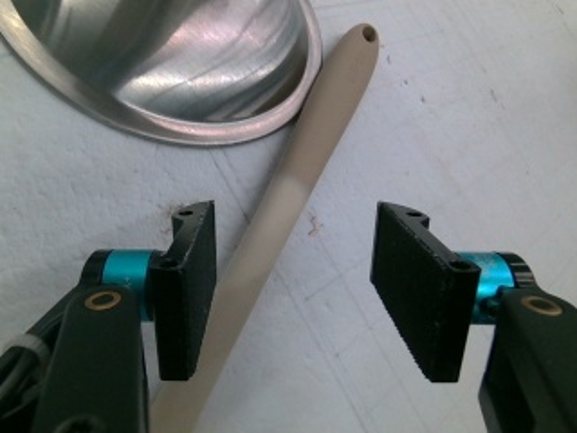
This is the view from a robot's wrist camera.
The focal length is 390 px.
I'm wondering how far pixel <13, 251> is from the beige skimmer near <300, 170>. [centimetres] It's about 10.5cm.
I'm wondering how far pixel <489, 386> is from pixel <273, 163>. [centimetres] It's about 11.7cm.
I'm wondering how far pixel <484, 331> is from pixel <18, 314>. [centimetres] It's about 19.6cm.
I'm wondering how far pixel <9, 300> is from pixel <525, 159>. [centimetres] It's about 29.3cm.
